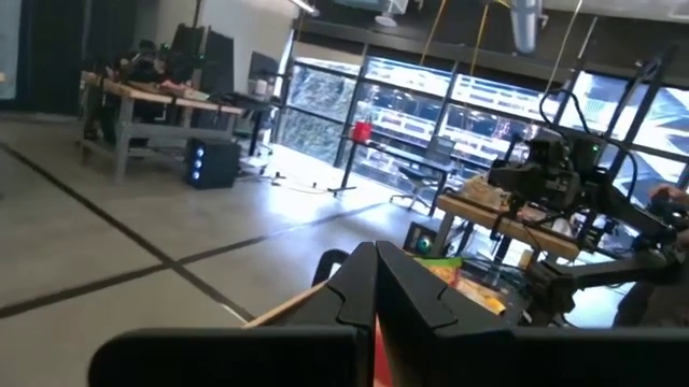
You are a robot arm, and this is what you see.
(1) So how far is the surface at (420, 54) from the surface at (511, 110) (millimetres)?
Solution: roughly 1374 millimetres
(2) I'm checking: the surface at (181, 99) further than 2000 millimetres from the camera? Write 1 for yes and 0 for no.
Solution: 1
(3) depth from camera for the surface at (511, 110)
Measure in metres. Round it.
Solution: roughly 4.15 metres
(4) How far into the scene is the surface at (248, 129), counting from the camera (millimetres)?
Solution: roughly 4895 millimetres
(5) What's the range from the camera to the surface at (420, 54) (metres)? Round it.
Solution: roughly 4.56 metres
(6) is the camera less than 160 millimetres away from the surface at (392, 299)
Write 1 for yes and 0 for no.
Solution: 1
